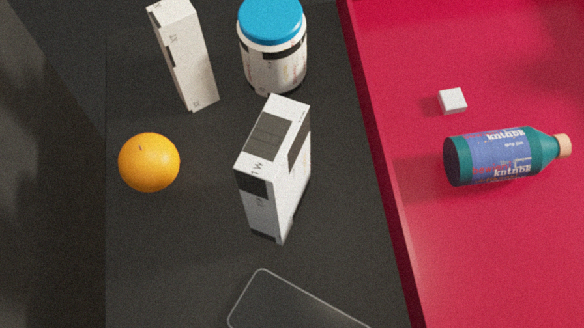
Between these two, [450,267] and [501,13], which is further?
[501,13]

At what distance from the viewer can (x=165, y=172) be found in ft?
2.15

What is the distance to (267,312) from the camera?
0.62 meters

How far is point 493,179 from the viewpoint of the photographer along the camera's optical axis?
2.140ft

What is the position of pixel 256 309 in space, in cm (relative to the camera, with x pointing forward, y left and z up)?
(62.1, 4.0, -16.3)

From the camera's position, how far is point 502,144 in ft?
2.10

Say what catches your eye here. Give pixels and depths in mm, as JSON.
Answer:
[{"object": "block", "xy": [452, 101], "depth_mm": 723}, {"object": "box", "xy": [184, 52], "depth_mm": 643}, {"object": "bottle", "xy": [500, 155], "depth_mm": 637}]

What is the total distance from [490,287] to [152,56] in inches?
21.38

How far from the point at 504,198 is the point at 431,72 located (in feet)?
0.66

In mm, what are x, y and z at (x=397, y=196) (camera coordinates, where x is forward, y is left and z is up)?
(604, -115, -36)

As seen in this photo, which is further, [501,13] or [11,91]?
[501,13]

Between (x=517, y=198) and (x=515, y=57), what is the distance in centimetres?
21.5

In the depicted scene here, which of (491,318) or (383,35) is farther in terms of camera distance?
(383,35)

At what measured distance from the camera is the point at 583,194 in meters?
0.67

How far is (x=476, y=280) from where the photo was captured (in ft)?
2.07

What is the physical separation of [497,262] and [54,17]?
1.78m

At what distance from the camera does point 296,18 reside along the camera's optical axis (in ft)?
2.15

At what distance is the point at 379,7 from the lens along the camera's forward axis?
81.7 centimetres
